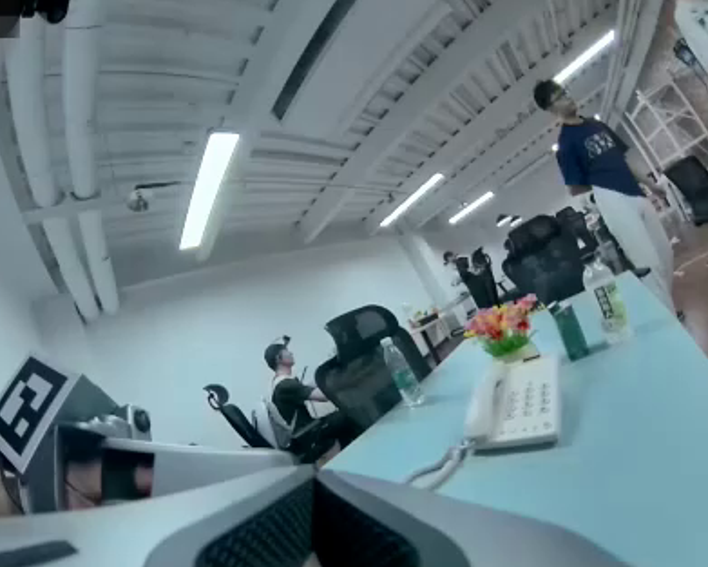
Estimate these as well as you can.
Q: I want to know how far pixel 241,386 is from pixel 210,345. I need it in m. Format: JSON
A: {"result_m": 0.57}
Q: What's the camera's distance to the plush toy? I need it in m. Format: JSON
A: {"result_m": null}
